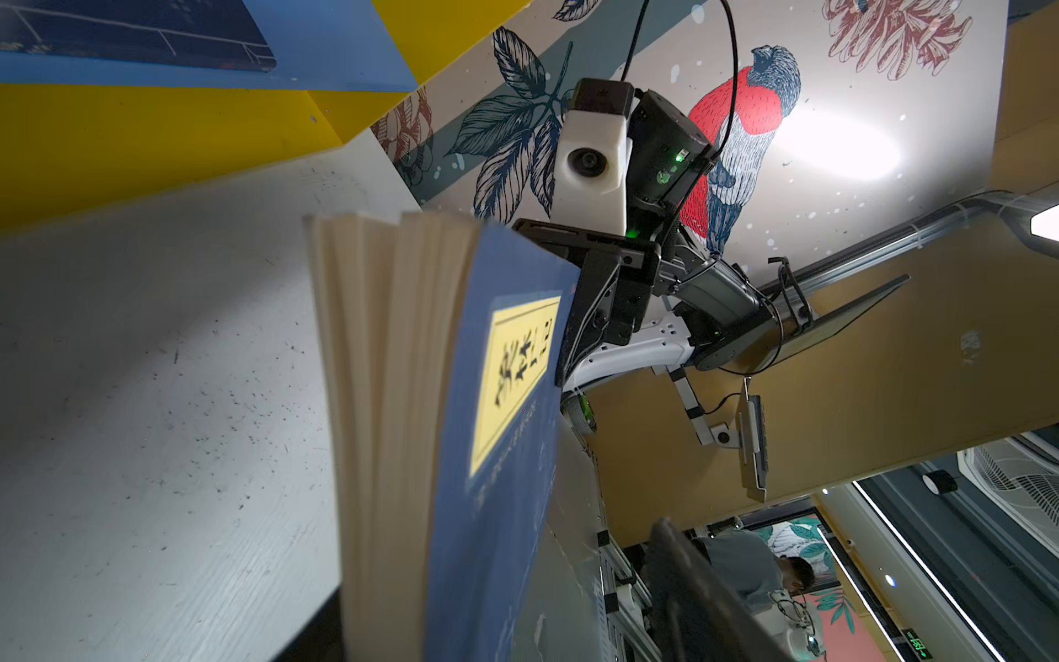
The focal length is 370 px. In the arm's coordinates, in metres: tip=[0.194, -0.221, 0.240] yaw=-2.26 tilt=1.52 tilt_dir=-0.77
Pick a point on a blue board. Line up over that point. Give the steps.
Blue board: pixel (255, 44)
Where the gripper would land: below the image
Gap right in the image ~ -0.167 m
Gap up in the image ~ 0.199 m
Image right, in the arm's axes = (cos(yaw), sin(yaw)) = (cos(-2.26), sin(-2.26)) = (-0.636, -0.772)
Image up, in the arm's axes = (-sin(yaw), cos(yaw)) = (0.772, -0.636)
Move = gap right * image right + gap up * image up = -0.167 * (-0.636, -0.772) + 0.199 * (0.772, -0.636) = (0.260, 0.002) m
Target = tip + move = (0.194, -0.221) + (0.260, 0.002) = (0.454, -0.219) m
Distance to move = sqrt(0.260**2 + 0.002**2) = 0.260 m
Lined up already (within 0.02 m)? 0.260 >= 0.02, so no
